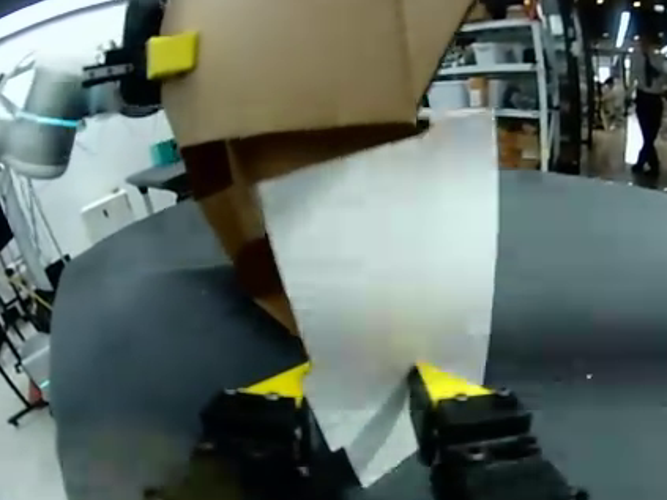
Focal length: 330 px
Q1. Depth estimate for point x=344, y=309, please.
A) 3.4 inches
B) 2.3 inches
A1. A)

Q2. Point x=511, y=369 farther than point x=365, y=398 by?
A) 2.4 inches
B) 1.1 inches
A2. A)

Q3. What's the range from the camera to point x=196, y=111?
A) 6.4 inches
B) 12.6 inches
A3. A)

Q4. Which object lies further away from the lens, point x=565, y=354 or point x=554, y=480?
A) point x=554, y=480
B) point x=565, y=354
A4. B)

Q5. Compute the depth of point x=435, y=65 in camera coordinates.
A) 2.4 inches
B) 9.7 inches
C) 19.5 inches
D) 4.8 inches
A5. A)

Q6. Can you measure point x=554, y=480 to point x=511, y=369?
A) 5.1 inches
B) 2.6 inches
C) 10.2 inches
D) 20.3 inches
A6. A)

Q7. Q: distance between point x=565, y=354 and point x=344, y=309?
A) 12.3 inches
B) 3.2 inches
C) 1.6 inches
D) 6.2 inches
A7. D)

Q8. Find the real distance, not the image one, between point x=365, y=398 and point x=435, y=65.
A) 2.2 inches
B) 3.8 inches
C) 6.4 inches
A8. B)

